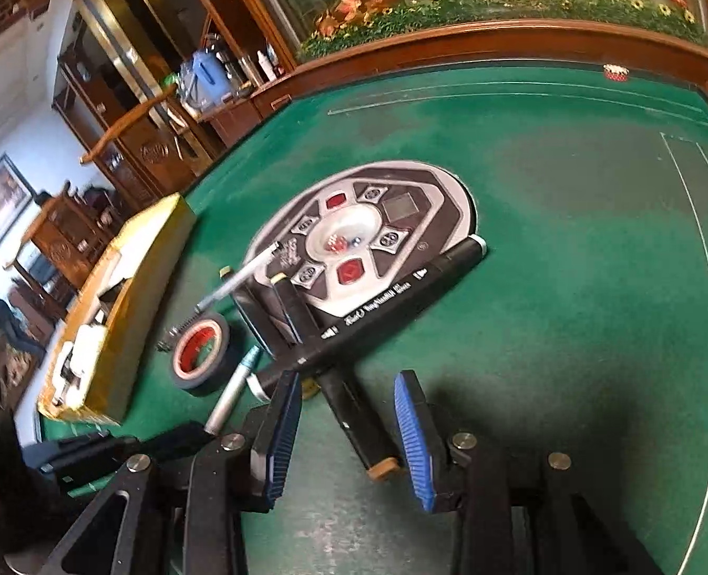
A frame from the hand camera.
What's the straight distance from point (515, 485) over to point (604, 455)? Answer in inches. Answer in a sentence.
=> Going straight from point (515, 485) to point (604, 455) covers 3.1 inches.
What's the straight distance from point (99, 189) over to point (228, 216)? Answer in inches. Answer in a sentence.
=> Going straight from point (99, 189) to point (228, 216) covers 171.8 inches.
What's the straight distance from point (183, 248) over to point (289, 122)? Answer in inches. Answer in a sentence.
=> Going straight from point (183, 248) to point (289, 122) covers 12.8 inches.
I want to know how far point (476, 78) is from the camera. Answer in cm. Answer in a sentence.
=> The distance between the lens and point (476, 78) is 37.7 centimetres.
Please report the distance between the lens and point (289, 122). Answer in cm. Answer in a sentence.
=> The z-distance from the camera to point (289, 122) is 53.8 centimetres.
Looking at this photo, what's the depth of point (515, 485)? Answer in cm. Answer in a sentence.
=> From the viewpoint of this photo, point (515, 485) is 5.9 centimetres away.
